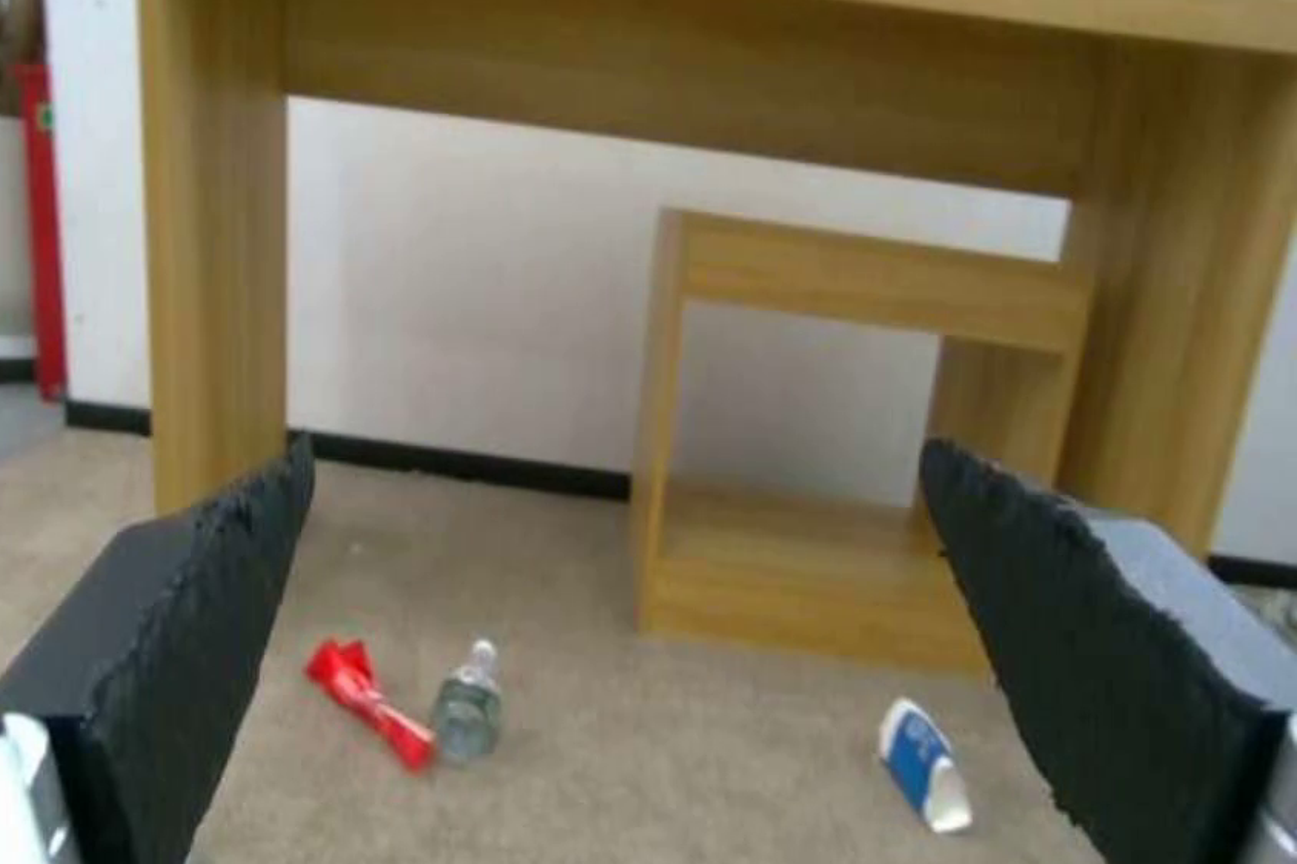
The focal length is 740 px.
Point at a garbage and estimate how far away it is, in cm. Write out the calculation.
Position in the image: (915, 749)
Opposite edges: (899, 784), (951, 751)
Apparent span = √((951 - 899)² + (784 - 751)²) = 62 px
Physical span ≈ 6.8 cm
Depth = focal length · physical span / apparent span = 740 · 6.8 / 62 = 81.2 cm
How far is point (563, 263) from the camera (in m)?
1.51
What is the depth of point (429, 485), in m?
1.53
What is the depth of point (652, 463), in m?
1.14
